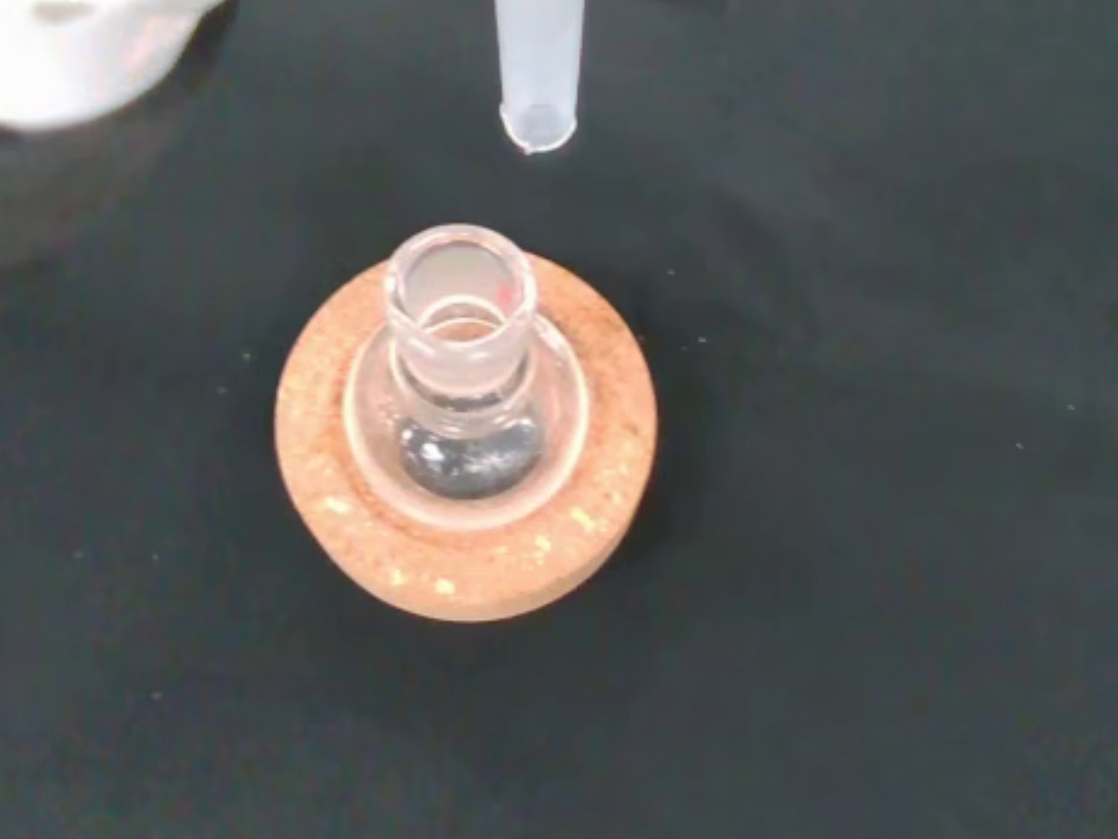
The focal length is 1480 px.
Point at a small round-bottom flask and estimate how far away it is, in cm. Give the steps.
Position in the image: (466, 394)
Opposite edges: (365, 344), (588, 426)
Size in the image = √((588 − 365)² + (426 − 344)²) = 238 px
True size ≈ 4.8 cm
Depth = focal length × true size ÷ size in the image = 1480 × 4.8 ÷ 238 = 29.8 cm
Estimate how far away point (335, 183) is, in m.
0.349
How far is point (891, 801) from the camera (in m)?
0.324
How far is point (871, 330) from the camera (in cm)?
35.6
